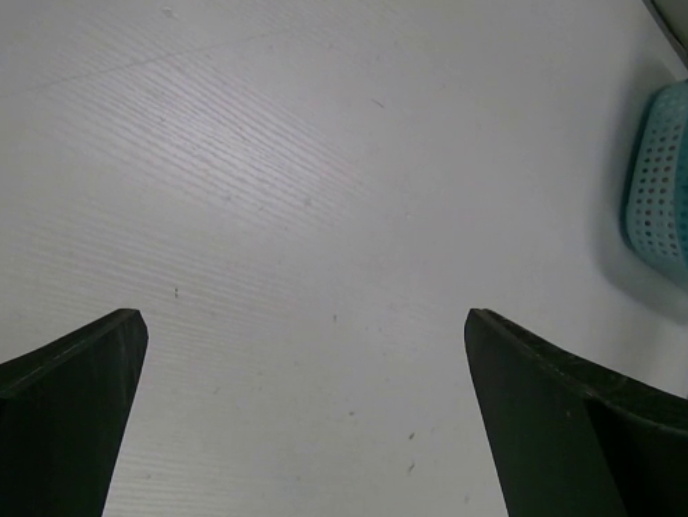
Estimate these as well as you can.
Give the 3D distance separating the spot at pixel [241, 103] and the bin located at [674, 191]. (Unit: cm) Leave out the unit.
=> 43.8
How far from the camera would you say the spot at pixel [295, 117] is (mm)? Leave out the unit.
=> 325
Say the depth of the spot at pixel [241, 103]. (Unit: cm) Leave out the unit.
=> 30.2
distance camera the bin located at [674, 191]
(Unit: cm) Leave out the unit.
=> 52.9
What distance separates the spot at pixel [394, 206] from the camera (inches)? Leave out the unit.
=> 15.2
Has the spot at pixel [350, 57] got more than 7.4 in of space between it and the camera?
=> Yes
